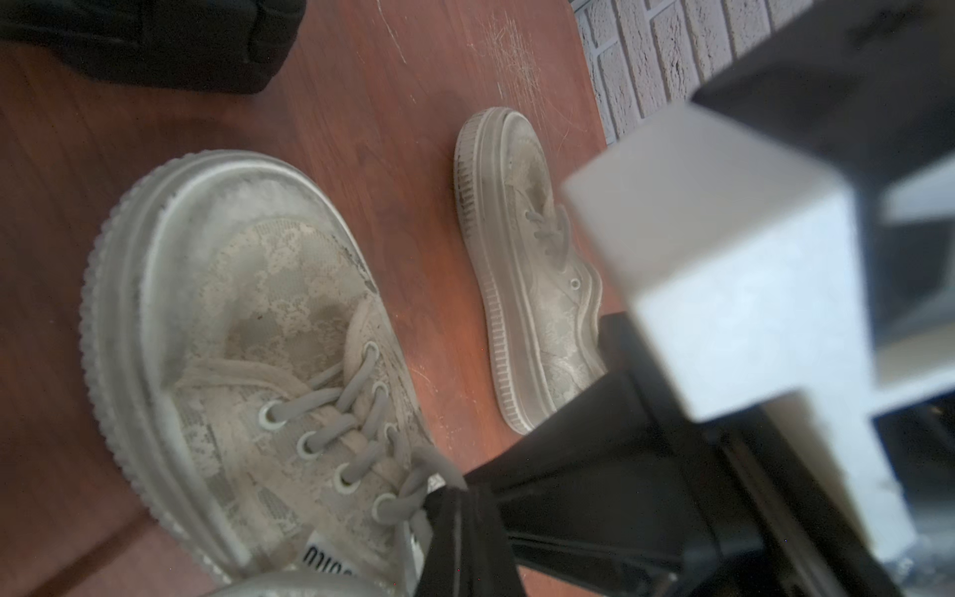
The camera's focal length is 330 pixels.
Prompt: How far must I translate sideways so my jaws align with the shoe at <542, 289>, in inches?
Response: 2.0 inches to the right.

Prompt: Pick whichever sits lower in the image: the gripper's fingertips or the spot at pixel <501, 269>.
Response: The gripper's fingertips.

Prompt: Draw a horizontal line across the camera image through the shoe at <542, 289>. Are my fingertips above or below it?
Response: Below.

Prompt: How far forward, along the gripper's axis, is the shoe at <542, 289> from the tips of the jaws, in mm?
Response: ~158 millimetres.

